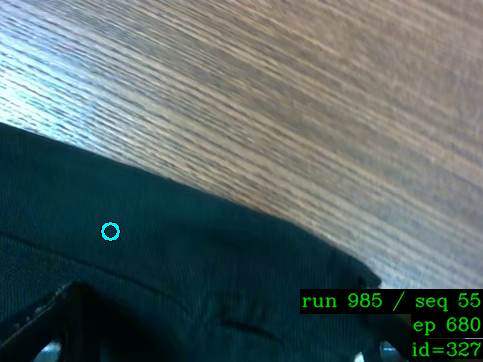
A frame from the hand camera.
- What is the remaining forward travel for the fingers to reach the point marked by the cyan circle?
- About 1.3 cm
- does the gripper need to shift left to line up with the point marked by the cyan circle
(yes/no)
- Yes
